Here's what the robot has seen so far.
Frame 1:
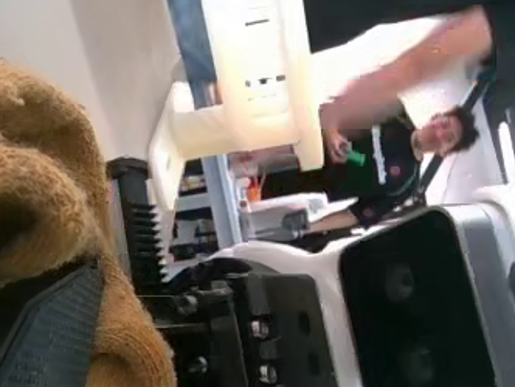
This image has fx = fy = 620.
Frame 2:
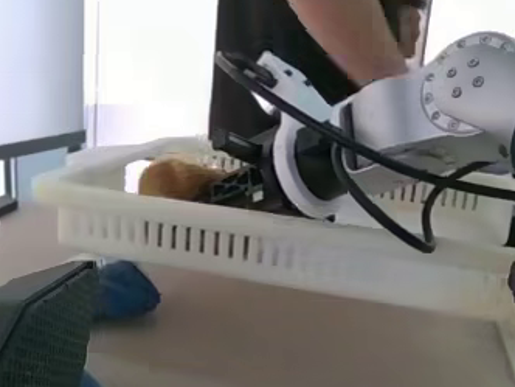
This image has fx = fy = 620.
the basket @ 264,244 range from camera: 36.1 cm
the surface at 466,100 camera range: 32.6 cm
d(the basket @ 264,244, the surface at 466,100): 13.6 cm
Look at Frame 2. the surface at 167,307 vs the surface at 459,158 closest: the surface at 459,158
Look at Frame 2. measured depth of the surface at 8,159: 129.8 cm
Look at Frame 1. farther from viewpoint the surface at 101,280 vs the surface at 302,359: the surface at 302,359
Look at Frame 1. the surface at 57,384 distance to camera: 8.0 cm
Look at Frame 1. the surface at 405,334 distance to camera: 12.7 cm
